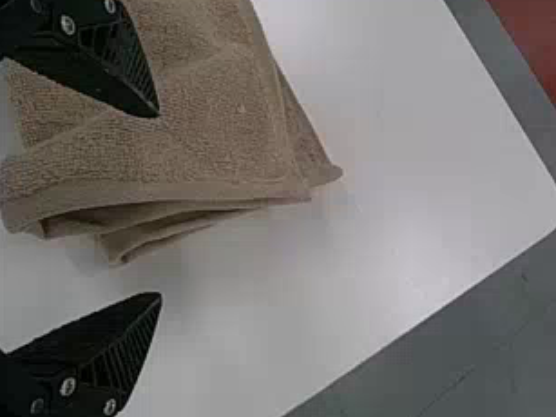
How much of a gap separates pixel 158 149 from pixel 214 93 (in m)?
0.05

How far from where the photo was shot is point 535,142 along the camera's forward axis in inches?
63.88

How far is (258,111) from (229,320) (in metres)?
0.14

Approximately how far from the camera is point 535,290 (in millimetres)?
1360

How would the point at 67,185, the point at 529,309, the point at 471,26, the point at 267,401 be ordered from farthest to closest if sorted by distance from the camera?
1. the point at 471,26
2. the point at 529,309
3. the point at 267,401
4. the point at 67,185

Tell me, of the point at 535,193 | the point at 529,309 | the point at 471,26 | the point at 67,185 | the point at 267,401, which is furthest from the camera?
the point at 471,26

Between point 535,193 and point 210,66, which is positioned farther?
point 535,193

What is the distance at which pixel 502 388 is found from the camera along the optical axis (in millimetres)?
1200

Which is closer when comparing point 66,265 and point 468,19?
point 66,265

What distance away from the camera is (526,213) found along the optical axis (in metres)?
0.34

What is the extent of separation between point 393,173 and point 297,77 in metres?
0.11

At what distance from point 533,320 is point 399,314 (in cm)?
135.9

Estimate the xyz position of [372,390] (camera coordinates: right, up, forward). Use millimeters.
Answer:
(265, -510, 1086)

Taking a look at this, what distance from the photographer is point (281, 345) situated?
0.811 ft

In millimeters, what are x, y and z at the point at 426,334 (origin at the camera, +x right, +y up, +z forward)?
(459, -389, 1182)

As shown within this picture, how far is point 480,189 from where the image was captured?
0.34m

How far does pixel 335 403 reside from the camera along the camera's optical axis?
105.2cm

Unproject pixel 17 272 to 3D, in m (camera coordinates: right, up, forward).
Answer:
(-0.138, -0.034, 0.220)

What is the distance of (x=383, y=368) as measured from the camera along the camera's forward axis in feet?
3.65

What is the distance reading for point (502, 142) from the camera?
36.5 cm

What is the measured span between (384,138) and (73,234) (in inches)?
9.29

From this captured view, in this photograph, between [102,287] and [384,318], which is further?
[384,318]

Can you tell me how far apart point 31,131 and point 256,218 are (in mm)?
140
